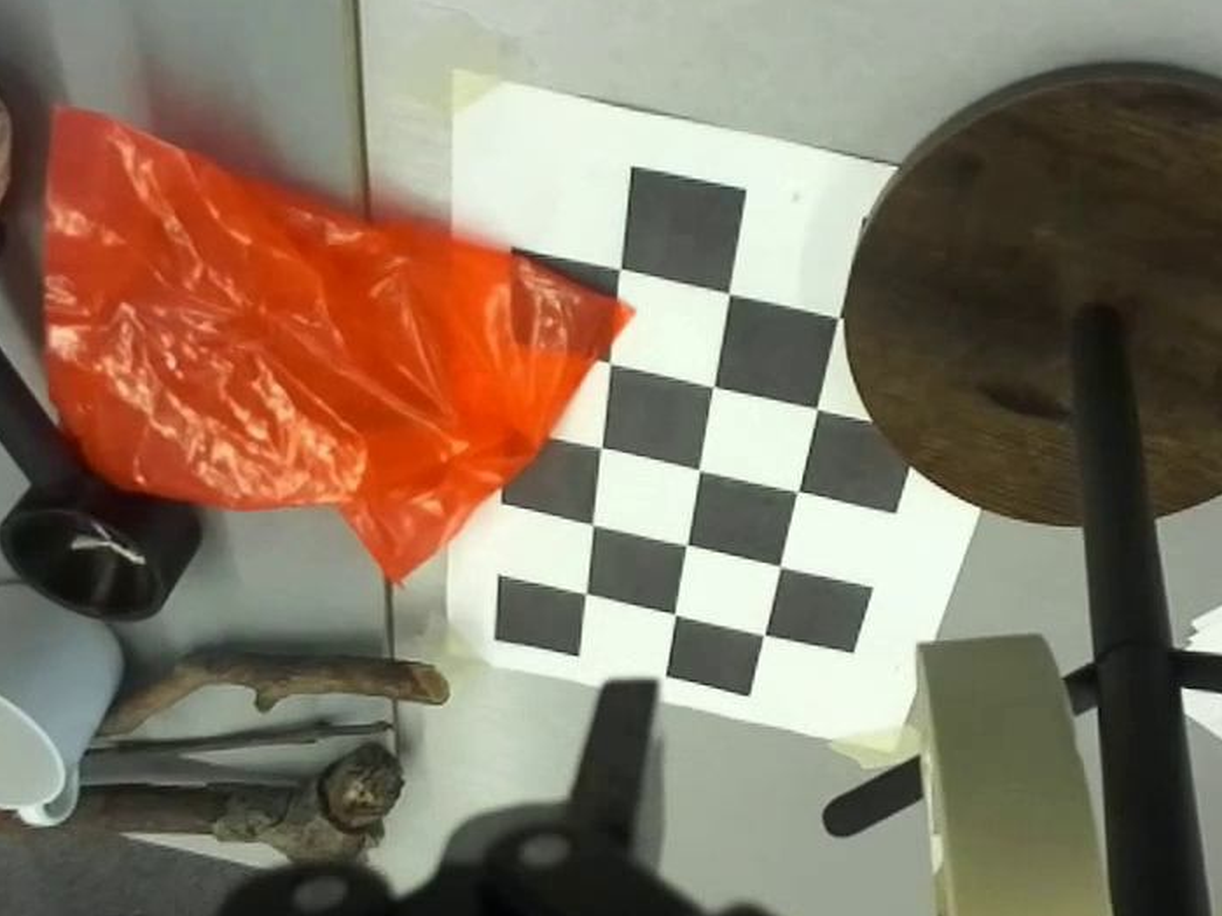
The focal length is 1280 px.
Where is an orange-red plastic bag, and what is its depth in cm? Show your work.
Pixel: (317, 355)
Opposite edges: (45, 274), (540, 447)
Apparent size = √((540 - 45)² + (447 - 274)²) = 524 px
Real size ≈ 18.4 cm
Depth = focal length × real size / apparent size = 1280 × 18.4 / 524 = 44.9 cm
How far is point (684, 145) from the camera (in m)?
0.427
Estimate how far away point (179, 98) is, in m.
0.441
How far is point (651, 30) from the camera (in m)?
0.406
